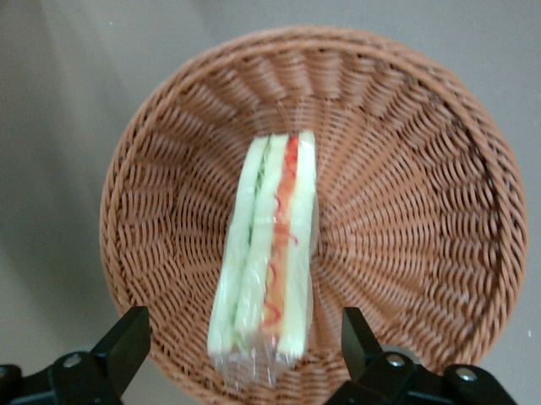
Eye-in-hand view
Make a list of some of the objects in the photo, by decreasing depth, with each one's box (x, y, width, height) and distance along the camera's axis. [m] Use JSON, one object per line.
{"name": "brown wicker basket", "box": [101, 26, 426, 378], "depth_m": 0.255}
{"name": "wrapped sandwich", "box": [207, 131, 111, 255], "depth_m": 0.164}

